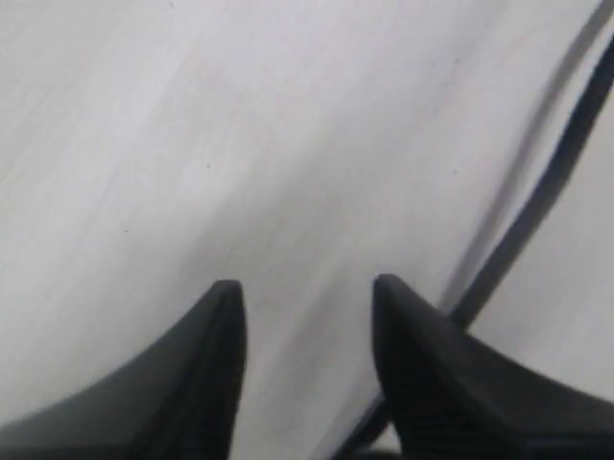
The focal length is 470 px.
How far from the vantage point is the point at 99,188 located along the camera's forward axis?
159 mm

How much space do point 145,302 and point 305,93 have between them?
0.09m

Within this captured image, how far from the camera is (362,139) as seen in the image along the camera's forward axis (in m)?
0.16

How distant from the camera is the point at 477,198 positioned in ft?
0.54

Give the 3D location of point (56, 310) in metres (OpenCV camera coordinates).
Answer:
(-0.086, 0.035, 0.164)

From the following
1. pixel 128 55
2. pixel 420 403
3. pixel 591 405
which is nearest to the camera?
pixel 591 405

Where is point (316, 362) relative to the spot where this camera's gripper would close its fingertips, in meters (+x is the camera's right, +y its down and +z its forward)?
(0.002, 0.024, 0.052)

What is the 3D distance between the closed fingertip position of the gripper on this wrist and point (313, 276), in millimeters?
48

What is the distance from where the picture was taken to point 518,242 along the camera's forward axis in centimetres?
16.7

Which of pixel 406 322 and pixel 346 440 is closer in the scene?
pixel 406 322

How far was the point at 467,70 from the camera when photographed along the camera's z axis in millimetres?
160

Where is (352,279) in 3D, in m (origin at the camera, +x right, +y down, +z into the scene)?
(0.017, 0.025, 0.167)

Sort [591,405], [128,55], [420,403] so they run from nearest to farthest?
[591,405]
[420,403]
[128,55]

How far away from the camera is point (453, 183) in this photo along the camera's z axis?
16.4 cm

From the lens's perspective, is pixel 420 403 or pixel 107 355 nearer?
pixel 420 403

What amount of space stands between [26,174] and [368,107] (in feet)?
0.38

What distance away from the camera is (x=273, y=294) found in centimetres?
16.7

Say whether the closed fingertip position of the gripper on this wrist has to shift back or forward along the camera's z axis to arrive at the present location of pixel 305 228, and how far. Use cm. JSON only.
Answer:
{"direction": "forward", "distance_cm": 4.5}

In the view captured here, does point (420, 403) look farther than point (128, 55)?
No

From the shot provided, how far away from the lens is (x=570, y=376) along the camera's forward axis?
6.93 inches

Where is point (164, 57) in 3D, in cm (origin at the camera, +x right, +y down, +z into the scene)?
(-4.6, -4.9, 15.4)

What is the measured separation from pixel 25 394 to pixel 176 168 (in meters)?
0.10

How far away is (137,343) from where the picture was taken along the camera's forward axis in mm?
167

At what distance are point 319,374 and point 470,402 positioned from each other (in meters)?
0.12

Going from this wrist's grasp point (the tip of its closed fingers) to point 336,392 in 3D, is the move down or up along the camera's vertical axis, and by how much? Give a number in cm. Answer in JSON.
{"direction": "down", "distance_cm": 3.5}

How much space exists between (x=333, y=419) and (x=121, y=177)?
11.4 cm

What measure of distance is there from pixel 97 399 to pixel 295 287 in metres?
0.10
